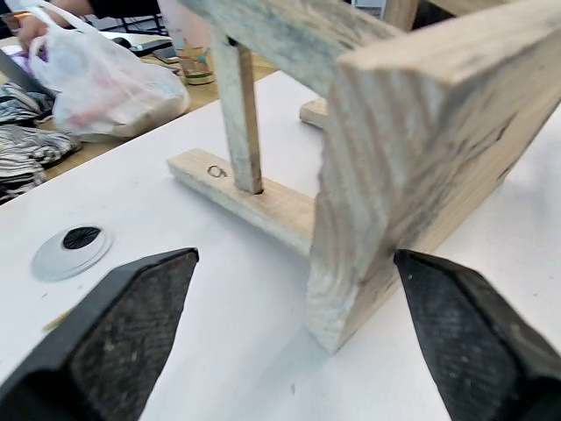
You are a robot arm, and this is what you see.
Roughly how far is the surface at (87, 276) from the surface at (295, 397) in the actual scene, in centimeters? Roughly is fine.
Somewhere around 17 centimeters.

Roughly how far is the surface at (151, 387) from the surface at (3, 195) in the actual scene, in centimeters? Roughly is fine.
Somewhere around 34 centimeters.

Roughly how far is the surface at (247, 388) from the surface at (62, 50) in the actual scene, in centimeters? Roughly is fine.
Somewhere around 47 centimeters.

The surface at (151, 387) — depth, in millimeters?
71 millimeters from the camera.

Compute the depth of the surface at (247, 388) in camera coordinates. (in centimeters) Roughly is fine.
The surface at (247, 388) sits about 14 centimeters away.

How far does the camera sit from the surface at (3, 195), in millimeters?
275 millimeters from the camera.

